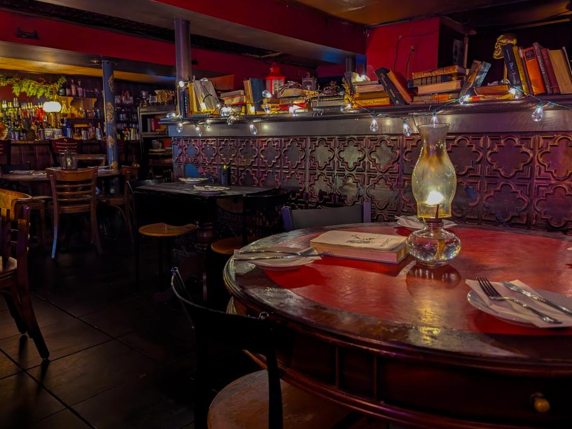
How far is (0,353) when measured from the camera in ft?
8.37

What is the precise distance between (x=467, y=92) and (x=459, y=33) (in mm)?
5399

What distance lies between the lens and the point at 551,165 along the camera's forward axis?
252 centimetres

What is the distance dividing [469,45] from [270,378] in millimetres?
8474

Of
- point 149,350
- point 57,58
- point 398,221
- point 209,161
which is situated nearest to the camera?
point 398,221

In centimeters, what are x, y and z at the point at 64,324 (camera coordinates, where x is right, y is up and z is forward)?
(-153, -76, 298)

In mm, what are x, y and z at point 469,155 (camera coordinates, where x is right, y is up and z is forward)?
(1158, 376, 2819)

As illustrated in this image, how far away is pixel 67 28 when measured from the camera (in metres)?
7.11

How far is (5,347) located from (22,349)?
0.40 feet

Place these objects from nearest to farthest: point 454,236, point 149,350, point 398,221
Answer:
1. point 454,236
2. point 398,221
3. point 149,350

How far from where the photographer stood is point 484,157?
9.02 feet

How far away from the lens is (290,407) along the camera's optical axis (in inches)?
47.6

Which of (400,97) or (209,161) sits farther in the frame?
(209,161)

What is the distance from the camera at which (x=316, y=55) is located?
7832 mm

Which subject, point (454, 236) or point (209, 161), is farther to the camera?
point (209, 161)

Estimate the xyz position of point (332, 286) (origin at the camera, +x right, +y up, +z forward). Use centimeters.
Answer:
(12, -19, 117)

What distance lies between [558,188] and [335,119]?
5.22 feet

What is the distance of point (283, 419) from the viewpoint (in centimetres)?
112

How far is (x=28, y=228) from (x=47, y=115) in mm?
9025

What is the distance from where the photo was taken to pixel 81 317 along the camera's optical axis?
3.11 meters

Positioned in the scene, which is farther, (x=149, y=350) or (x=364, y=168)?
(x=364, y=168)

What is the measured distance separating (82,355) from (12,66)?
928 cm

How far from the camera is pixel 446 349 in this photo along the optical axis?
80 centimetres
